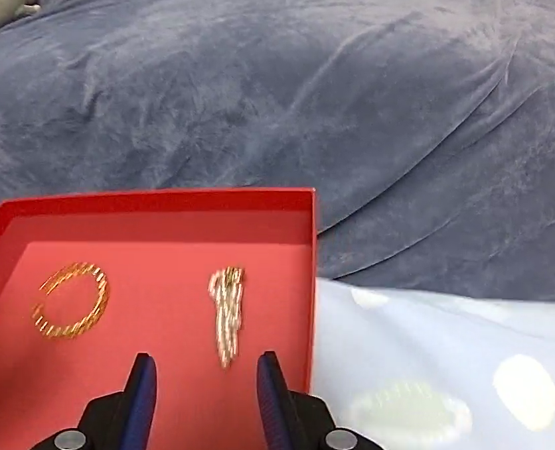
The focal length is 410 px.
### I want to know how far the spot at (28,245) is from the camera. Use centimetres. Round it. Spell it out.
Twenty-nine centimetres

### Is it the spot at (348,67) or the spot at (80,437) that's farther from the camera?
The spot at (348,67)

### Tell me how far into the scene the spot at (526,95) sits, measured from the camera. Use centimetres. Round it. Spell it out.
Fifty-three centimetres

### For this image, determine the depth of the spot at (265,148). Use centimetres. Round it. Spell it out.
Sixty-four centimetres

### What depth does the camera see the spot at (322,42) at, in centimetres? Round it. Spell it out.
Fifty-six centimetres

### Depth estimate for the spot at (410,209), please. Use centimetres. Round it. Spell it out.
Sixty-four centimetres

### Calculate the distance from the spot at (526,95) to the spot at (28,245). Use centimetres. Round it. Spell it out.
Sixty-eight centimetres

